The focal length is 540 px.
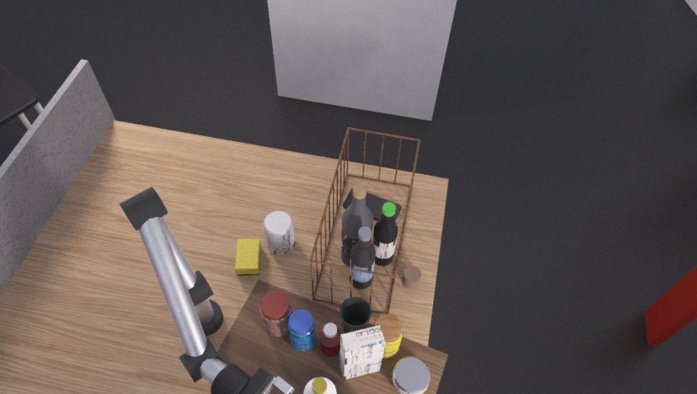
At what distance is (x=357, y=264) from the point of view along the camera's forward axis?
50.85 inches

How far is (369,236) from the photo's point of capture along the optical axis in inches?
47.94

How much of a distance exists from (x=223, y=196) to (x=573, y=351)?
63.23 inches

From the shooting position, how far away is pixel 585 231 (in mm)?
2603

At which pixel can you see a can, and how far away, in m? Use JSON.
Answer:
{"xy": [411, 376], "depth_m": 1.231}

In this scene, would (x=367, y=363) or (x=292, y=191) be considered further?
(x=292, y=191)

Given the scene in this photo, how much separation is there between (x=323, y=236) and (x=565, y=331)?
1.372 metres

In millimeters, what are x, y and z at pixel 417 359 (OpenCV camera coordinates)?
(159, 377, 1253)

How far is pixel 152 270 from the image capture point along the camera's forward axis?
4.631 ft

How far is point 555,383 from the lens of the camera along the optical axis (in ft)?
7.142

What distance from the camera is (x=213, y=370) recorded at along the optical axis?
112.4 centimetres

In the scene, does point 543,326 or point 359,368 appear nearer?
point 359,368

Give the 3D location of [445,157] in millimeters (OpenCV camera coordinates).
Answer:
(513, -210, 2857)

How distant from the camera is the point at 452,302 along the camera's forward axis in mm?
2373

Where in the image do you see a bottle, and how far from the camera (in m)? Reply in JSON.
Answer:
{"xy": [354, 222], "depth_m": 1.265}

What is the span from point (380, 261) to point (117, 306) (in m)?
0.673

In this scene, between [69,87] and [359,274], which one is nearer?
[359,274]

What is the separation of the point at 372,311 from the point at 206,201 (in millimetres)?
571

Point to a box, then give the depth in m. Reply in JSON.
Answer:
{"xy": [361, 351], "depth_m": 1.130}

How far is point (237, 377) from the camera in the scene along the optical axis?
1.102 m
